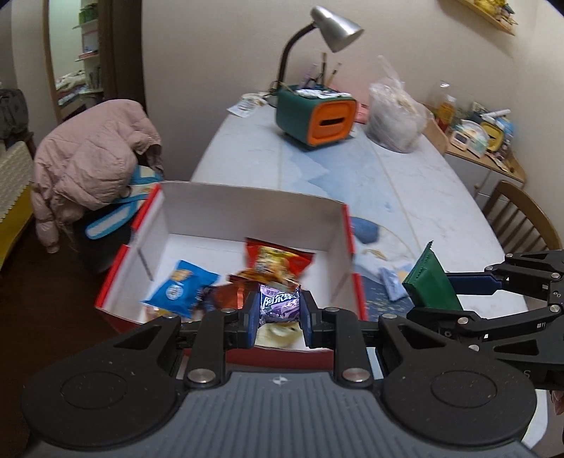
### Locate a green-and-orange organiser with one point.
(x=315, y=115)

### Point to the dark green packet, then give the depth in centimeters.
(x=429, y=282), 17.0 cm

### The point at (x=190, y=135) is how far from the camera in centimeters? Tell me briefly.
117.5 cm.

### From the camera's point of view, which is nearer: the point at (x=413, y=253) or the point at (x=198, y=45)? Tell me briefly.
Going with the point at (x=413, y=253).

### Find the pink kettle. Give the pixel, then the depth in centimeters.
I can't see the pink kettle here.

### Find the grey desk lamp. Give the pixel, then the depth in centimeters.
(x=335, y=26), 60.2 cm

